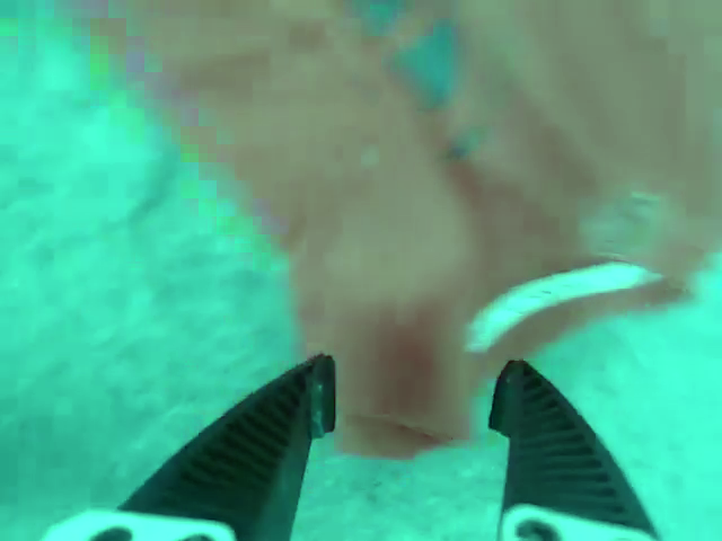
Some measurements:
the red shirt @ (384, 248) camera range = 18 centimetres
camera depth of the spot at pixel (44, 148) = 16 centimetres
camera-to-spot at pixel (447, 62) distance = 17 centimetres
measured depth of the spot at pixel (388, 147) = 18 centimetres
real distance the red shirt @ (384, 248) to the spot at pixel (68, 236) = 10 centimetres
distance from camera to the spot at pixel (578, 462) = 9 centimetres
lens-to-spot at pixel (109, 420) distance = 19 centimetres
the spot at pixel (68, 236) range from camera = 17 centimetres
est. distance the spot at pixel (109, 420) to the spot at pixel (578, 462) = 17 centimetres
